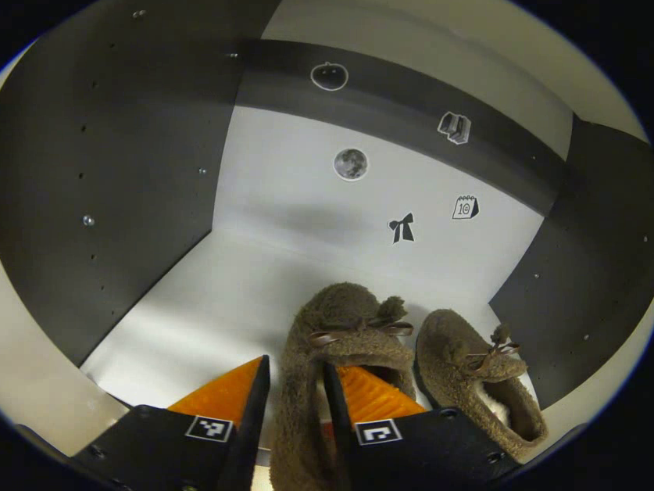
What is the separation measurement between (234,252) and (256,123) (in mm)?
192

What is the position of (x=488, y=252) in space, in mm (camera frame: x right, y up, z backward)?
(265, -12, -347)

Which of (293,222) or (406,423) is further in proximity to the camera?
(293,222)

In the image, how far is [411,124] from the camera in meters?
0.255

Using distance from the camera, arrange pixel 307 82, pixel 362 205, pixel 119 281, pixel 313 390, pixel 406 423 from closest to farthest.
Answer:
pixel 406 423 < pixel 313 390 < pixel 119 281 < pixel 307 82 < pixel 362 205

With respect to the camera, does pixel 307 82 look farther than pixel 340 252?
No

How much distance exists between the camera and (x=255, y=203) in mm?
325

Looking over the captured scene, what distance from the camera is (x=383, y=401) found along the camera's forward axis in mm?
85

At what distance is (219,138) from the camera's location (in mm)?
262

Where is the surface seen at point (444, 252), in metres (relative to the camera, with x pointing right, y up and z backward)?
(0.181, -0.012, -0.352)

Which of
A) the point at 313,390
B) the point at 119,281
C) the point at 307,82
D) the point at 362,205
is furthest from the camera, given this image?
the point at 362,205

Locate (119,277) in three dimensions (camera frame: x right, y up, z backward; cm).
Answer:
(-16.6, -2.8, -14.9)

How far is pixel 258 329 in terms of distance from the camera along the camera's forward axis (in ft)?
0.713

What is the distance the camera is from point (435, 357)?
0.181 meters

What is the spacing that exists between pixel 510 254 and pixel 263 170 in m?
0.416

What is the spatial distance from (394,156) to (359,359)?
25.8cm

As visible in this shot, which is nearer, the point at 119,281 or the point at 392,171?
the point at 119,281

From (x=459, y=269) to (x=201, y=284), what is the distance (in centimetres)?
37.4

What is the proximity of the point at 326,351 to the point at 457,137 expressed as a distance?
1.001ft

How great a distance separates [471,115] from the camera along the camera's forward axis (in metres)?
0.237

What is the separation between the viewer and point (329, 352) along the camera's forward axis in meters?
0.123

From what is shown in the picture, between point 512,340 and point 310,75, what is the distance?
0.509 meters

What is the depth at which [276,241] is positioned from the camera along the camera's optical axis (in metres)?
0.356
